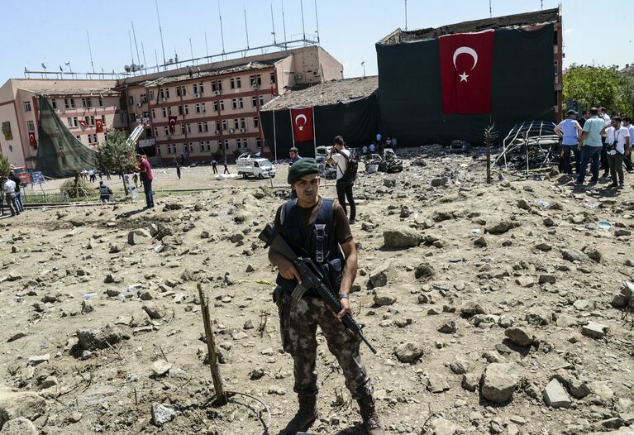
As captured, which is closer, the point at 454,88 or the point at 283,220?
the point at 283,220

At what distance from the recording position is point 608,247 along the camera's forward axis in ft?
20.5

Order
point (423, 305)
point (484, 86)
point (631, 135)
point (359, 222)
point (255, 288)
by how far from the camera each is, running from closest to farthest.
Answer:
point (423, 305), point (255, 288), point (359, 222), point (631, 135), point (484, 86)

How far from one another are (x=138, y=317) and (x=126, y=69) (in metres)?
58.8

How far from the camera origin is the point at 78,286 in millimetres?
7562

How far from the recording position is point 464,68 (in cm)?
2884

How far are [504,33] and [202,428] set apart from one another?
28.8 metres

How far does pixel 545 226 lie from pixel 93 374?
6.05m

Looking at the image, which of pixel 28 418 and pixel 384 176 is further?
pixel 384 176

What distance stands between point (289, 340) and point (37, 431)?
203 cm

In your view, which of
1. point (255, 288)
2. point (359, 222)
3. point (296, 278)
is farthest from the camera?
point (359, 222)

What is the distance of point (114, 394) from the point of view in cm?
410

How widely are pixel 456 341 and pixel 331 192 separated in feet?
31.8

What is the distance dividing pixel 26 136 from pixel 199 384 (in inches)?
2135

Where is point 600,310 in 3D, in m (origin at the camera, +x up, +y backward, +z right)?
(-0.85, -4.66, 2.60)

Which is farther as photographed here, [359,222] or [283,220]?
[359,222]

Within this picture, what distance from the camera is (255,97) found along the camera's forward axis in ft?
148

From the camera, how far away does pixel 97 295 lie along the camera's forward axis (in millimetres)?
7035

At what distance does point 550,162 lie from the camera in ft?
45.6

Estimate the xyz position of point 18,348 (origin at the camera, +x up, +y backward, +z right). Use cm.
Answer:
(-139, -539, -317)

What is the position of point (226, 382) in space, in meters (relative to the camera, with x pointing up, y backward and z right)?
(-1.37, -4.23, -0.76)

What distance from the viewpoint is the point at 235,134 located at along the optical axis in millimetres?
46281

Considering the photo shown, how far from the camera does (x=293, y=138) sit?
124 feet
